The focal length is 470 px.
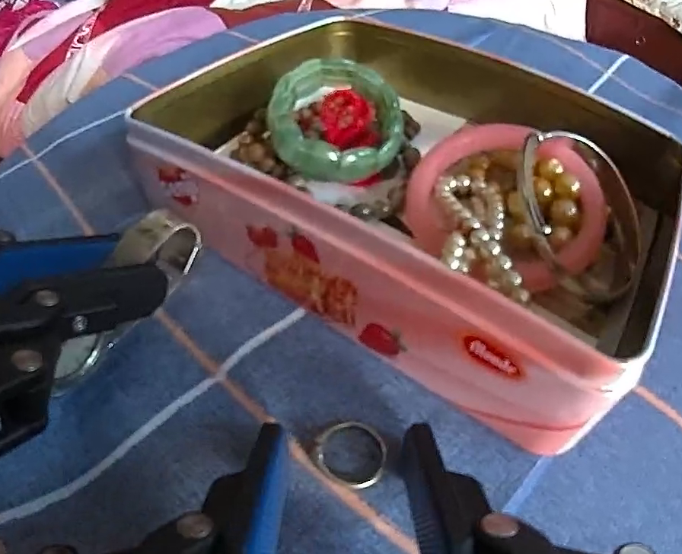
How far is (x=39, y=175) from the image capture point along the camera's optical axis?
0.202 m

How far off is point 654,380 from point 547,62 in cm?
26.2

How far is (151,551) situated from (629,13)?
6.857ft

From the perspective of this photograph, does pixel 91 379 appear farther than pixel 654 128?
No

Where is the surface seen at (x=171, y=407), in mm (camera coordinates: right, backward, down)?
(-51, -129, 38)

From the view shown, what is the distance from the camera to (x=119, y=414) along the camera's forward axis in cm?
12.6

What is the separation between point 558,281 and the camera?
147 millimetres

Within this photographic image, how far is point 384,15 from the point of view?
344 mm

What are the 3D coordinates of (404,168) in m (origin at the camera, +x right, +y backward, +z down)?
(0.028, -0.203, -0.048)

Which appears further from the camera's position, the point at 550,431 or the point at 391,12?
the point at 391,12

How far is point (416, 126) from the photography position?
22.2 centimetres

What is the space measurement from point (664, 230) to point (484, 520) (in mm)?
126

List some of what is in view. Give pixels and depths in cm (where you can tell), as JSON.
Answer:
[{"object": "open tin", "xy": [352, 275], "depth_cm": 12.5}, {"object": "small metal ring", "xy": [361, 480]}, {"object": "strap", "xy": [157, 244], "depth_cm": 14.7}]

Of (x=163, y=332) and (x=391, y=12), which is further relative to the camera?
(x=391, y=12)

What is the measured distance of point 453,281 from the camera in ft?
0.340

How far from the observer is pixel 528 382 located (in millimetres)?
103

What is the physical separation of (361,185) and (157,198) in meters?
0.086

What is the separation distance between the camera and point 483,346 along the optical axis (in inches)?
4.21
